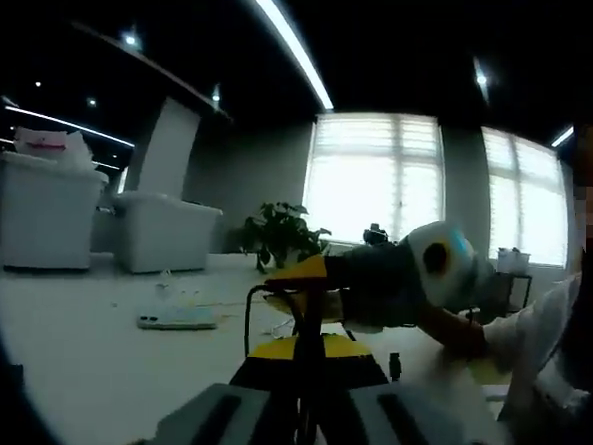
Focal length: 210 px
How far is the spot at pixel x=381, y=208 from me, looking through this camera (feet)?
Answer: approximately 8.1 feet
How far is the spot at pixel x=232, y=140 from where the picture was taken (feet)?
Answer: approximately 11.7 feet
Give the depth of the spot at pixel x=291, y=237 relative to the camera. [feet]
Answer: approximately 3.0 feet
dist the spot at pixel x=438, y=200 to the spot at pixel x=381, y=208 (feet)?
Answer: approximately 2.5 feet
